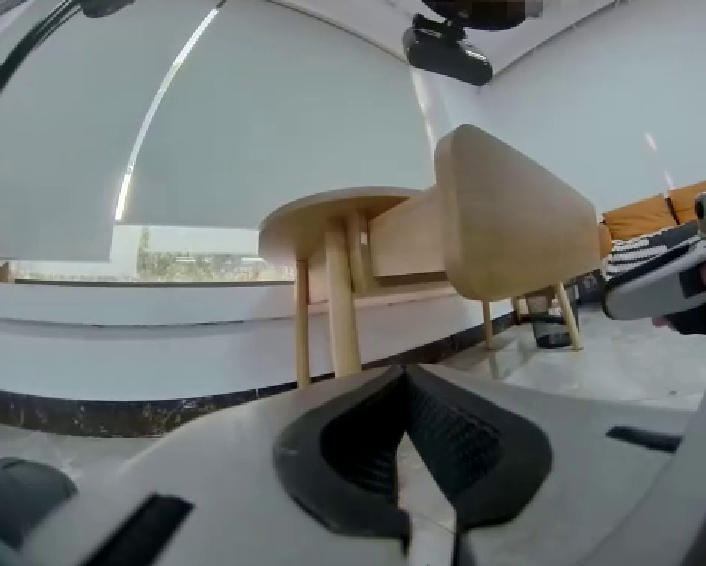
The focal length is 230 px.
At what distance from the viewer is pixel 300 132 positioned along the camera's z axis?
3.346 ft

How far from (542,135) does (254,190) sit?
280.8 centimetres

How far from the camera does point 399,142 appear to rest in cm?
133.8

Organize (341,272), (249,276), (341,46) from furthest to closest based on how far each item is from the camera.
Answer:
(341,46) → (249,276) → (341,272)

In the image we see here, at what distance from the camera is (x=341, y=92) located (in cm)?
116.1

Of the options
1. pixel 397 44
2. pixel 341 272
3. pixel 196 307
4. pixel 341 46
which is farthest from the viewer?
pixel 397 44

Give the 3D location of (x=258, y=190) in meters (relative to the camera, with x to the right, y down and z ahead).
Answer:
(-0.412, -0.378, 0.918)

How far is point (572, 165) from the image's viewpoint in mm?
1437

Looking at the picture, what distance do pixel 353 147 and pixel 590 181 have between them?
2307 millimetres

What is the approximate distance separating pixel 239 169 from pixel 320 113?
0.578 m

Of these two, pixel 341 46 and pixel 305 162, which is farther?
pixel 341 46

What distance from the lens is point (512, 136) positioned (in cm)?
189.2

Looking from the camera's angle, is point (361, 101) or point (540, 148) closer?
point (361, 101)

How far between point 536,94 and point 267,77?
9.231ft

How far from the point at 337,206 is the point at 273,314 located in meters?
0.711

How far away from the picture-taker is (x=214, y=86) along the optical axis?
82.6cm

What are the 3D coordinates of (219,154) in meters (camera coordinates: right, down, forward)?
(-0.590, -0.517, 0.845)

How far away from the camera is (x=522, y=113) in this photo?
1723 mm

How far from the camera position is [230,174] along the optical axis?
34.02 inches

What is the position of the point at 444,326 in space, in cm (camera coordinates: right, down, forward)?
(47.7, 24.4, 114.9)

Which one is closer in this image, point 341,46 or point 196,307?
point 196,307

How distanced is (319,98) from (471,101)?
1.665 meters

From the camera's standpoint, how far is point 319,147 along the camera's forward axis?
106.1 centimetres
